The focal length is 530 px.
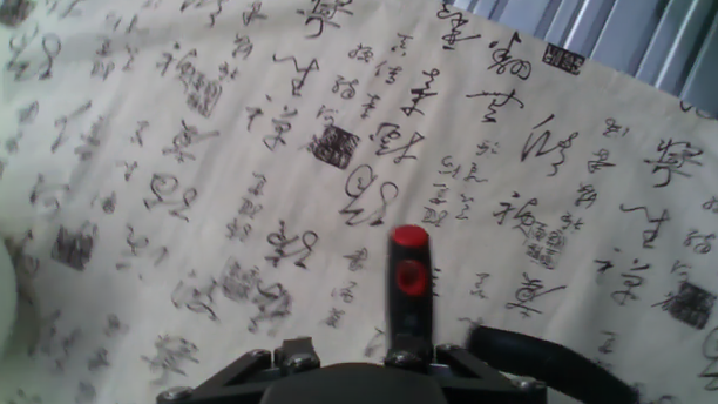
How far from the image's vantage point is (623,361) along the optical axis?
1.359 feet

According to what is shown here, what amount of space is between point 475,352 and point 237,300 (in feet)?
0.672

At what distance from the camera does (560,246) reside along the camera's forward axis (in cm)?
42.2

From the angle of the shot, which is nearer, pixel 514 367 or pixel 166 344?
pixel 514 367

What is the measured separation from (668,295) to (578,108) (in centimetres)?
16.2

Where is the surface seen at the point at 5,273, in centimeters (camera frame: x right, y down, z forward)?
(-26.7, 5.3, 40.3)

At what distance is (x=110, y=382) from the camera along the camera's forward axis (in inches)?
17.16

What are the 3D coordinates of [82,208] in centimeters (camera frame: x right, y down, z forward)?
(-23.0, 0.5, 44.4)

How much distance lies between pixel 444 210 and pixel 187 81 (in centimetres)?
24.1

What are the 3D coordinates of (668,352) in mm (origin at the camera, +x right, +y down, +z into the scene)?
(240, 117, 412)

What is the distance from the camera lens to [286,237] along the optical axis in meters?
0.434

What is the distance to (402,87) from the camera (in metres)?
0.440

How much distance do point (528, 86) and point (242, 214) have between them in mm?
257

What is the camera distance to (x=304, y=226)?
0.435 metres

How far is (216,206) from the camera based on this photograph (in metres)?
0.440

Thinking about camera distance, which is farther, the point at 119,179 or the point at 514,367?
the point at 119,179

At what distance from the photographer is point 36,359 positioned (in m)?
0.440

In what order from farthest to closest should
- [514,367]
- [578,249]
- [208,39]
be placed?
[208,39] > [578,249] > [514,367]

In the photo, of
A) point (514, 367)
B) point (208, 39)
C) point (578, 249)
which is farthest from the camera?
point (208, 39)

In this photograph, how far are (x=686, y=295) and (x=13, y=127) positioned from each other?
56.7cm

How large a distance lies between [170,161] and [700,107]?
43.6cm

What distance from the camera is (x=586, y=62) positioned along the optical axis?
0.430 meters

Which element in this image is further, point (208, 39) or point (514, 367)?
point (208, 39)
